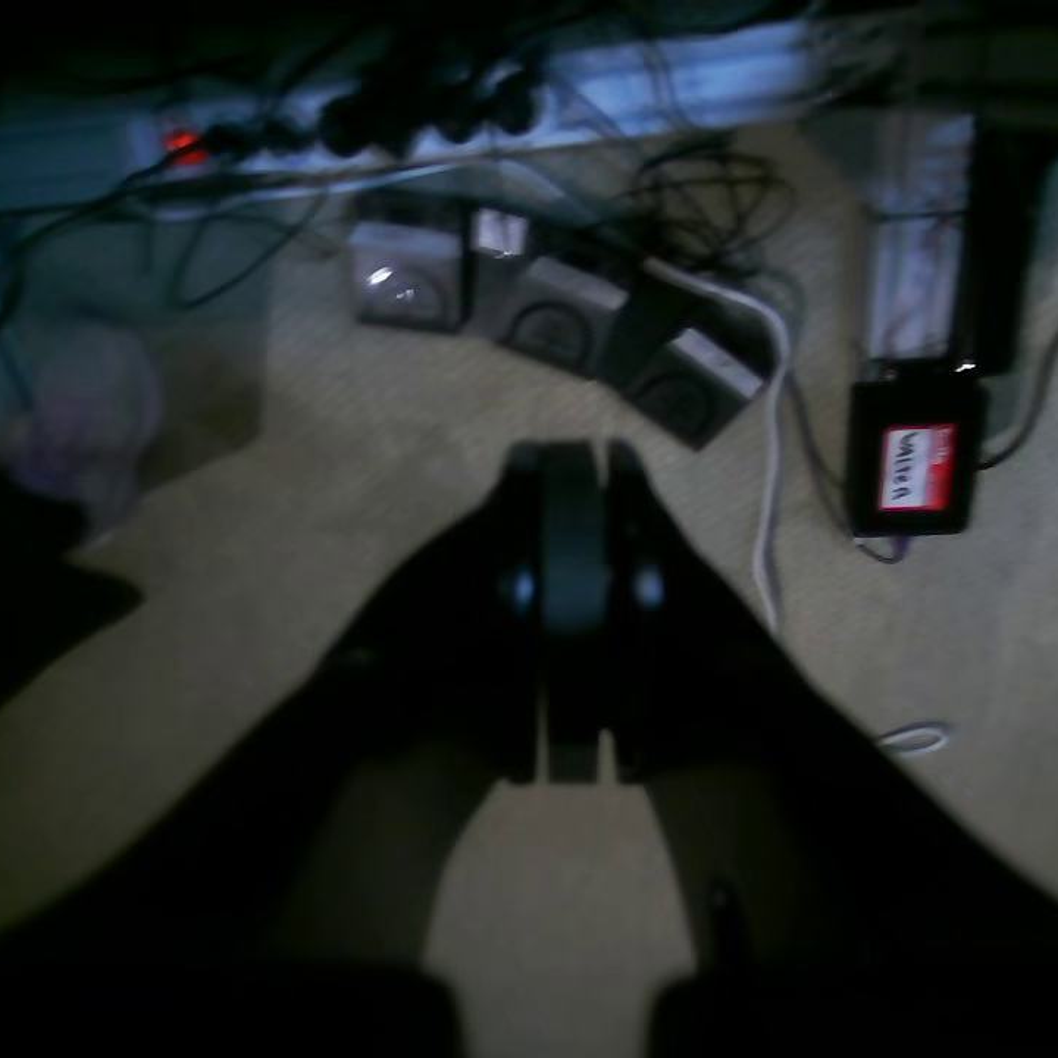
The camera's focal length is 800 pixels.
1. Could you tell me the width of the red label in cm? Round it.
6
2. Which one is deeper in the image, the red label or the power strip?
red label
